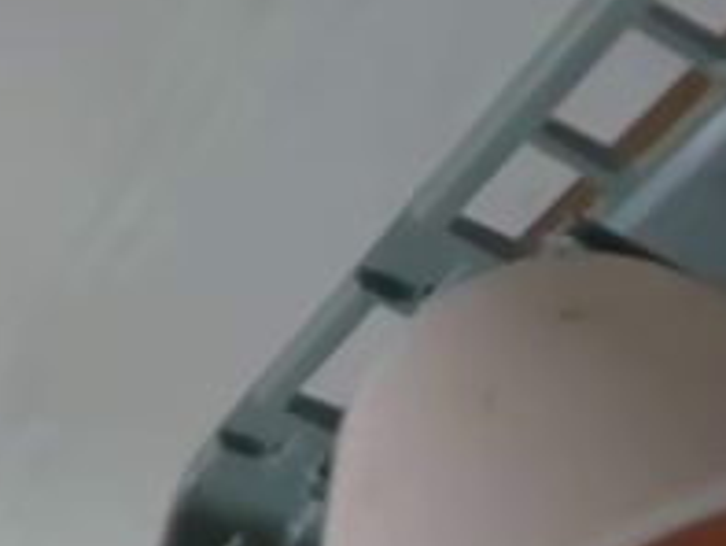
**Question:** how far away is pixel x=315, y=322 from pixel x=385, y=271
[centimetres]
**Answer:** 3.3 centimetres

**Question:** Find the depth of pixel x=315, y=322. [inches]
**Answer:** 14.3 inches

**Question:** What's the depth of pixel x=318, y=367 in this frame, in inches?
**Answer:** 14.6 inches

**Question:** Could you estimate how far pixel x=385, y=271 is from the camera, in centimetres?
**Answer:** 34.2 centimetres

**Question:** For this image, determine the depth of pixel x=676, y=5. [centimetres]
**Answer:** 27.9 centimetres

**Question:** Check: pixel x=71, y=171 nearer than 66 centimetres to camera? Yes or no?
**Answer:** Yes

